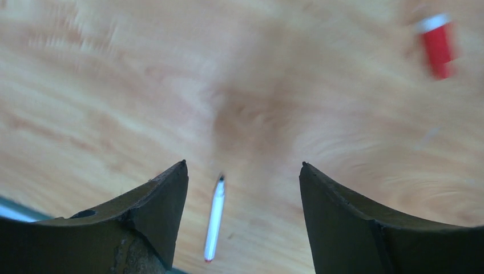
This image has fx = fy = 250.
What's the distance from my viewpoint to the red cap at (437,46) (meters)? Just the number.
0.159
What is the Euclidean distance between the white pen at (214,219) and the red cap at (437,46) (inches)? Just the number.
8.3
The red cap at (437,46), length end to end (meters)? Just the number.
0.043
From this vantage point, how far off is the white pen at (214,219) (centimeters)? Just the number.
21.8
